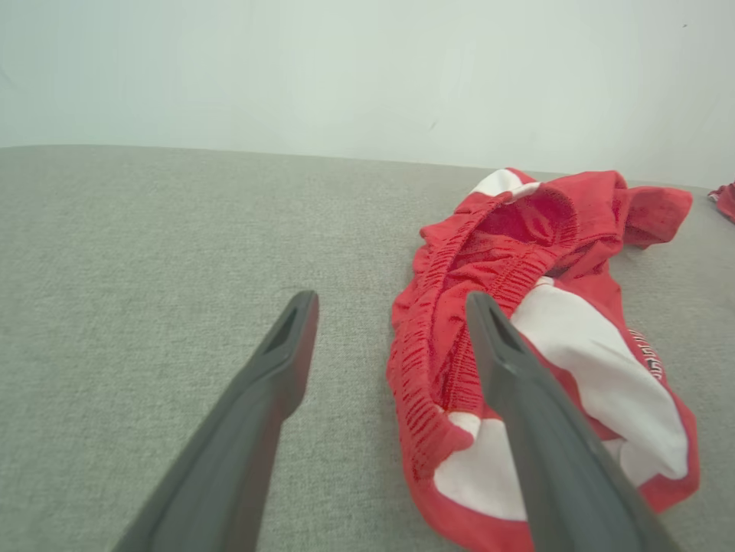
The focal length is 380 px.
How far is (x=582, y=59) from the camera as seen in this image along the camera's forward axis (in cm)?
54.1

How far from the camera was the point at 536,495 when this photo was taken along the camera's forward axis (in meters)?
0.064

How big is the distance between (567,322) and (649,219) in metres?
0.186

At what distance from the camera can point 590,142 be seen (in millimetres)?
629

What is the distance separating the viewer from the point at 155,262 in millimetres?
227

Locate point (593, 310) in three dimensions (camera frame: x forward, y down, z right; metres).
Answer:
(0.168, 0.016, 0.104)

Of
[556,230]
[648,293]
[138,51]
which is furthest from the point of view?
[138,51]

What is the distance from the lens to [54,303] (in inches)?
7.78

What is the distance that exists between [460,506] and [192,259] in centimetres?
19.6

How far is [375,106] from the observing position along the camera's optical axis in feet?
1.795

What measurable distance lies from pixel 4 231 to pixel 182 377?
0.190 metres

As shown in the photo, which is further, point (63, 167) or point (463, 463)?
point (63, 167)

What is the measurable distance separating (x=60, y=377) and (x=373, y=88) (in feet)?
1.658

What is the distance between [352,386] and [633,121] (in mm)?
714

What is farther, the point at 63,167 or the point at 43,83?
the point at 43,83

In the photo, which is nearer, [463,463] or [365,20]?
[463,463]

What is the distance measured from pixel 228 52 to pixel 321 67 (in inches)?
4.85

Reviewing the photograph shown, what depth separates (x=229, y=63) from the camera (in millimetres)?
488

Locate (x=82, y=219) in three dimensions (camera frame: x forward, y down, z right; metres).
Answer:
(0.259, -0.039, -0.199)

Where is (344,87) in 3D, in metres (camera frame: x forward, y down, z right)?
(0.526, -0.270, -0.032)

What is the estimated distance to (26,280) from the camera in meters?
0.210

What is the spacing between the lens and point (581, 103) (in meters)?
0.583

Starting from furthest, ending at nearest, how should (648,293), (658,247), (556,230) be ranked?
(658,247) > (648,293) > (556,230)
